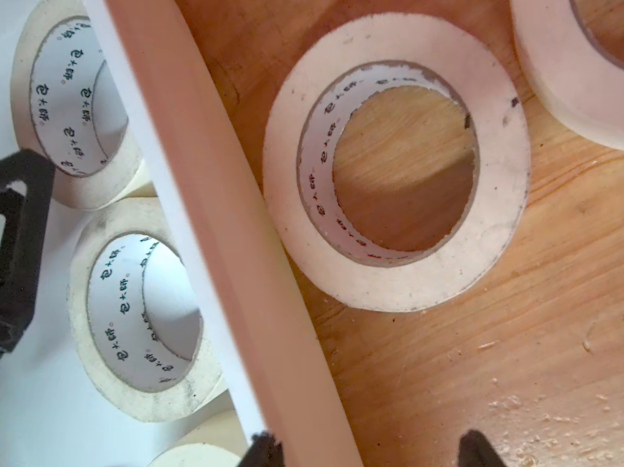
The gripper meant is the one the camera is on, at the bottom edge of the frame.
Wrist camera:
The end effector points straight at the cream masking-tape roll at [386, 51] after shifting 0.01 m to the right and 0.07 m up.
